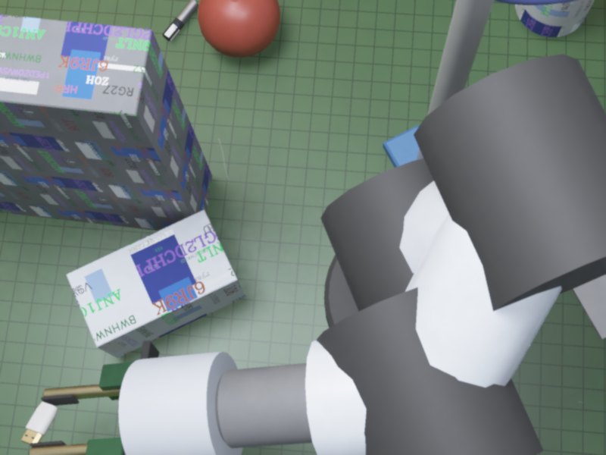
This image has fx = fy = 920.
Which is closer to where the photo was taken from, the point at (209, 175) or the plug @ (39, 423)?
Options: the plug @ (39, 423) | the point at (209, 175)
the plug @ (39, 423)
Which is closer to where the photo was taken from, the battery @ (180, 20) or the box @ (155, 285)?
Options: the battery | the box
the box
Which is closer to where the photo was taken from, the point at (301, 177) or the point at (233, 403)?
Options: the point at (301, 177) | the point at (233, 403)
the point at (233, 403)
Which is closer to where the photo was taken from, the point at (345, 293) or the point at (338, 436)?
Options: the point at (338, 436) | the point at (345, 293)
the point at (338, 436)
